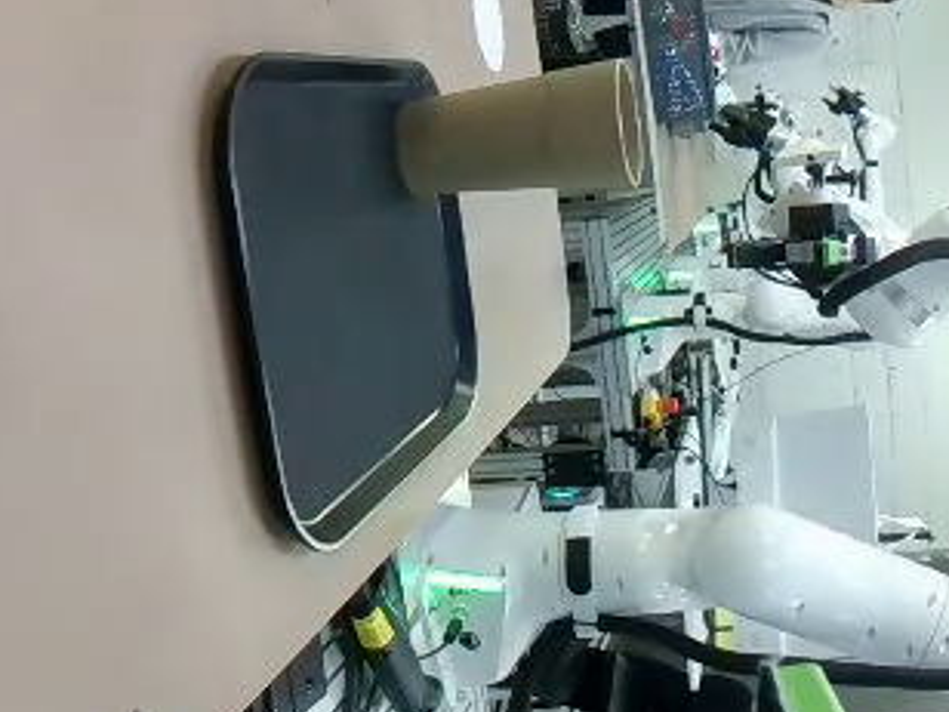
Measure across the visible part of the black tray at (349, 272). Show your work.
True span ≈ 25.7 cm
Opposite edges: (319, 57), (378, 497)
Span in the image = √((378 - 319)² + (497 - 57)²) = 444 px
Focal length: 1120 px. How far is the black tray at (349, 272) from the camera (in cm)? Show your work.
Depth = focal length · true span / span in the image = 1120 · 25.7 / 444 = 64.8 cm
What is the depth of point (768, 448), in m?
2.56
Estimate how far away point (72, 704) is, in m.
0.38
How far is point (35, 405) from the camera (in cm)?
38.1
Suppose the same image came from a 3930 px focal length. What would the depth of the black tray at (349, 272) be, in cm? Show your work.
Depth = focal length · true span / span in the image = 3930 · 25.7 / 444 = 227.5 cm
